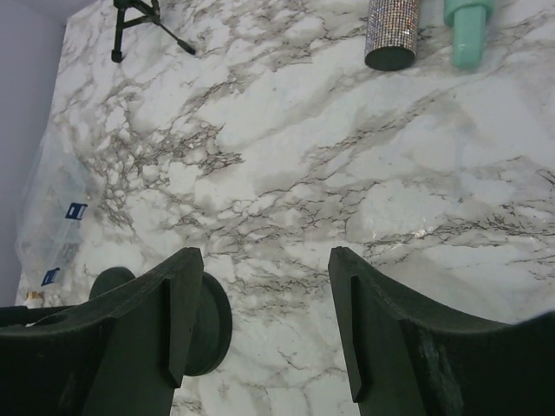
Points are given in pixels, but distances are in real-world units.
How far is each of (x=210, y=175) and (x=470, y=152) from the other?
26.4cm

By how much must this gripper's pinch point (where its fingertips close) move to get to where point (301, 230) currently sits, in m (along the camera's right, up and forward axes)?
(0.026, 0.000, 0.164)

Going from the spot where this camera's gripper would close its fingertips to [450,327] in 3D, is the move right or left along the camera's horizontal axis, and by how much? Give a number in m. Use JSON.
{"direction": "right", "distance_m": 0.037}

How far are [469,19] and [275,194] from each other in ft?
0.676

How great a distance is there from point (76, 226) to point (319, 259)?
1.395 feet

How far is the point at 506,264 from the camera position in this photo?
8.70 inches

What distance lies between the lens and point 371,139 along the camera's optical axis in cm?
28.7

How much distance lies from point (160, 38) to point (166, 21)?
26mm

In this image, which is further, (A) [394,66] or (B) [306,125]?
(B) [306,125]

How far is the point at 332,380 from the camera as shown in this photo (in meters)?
0.277

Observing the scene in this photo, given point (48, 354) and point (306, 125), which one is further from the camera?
point (306, 125)

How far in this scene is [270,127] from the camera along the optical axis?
352 mm

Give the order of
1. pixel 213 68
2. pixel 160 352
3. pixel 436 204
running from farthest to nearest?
pixel 213 68 > pixel 436 204 > pixel 160 352

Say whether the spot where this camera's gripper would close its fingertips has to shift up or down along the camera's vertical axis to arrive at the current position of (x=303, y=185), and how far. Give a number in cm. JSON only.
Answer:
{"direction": "up", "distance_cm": 4.2}

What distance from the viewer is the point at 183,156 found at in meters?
0.425

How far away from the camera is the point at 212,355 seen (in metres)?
0.339

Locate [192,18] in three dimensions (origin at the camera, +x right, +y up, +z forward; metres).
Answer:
(-0.117, 0.258, 0.455)

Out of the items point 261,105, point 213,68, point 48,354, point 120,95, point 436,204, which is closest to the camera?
point 48,354

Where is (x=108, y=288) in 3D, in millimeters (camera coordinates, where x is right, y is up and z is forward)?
(-227, -104, 449)

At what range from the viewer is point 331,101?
12.36 inches

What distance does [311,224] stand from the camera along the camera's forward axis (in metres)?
0.308

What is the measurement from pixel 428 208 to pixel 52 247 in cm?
53.1

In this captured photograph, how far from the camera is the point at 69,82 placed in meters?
0.659

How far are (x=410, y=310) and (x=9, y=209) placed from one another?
0.837 metres

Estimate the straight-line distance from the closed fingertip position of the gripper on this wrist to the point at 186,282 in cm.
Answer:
3.9

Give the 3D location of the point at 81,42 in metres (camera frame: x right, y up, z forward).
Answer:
(-0.384, 0.326, 0.654)

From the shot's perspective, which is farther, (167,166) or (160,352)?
(167,166)
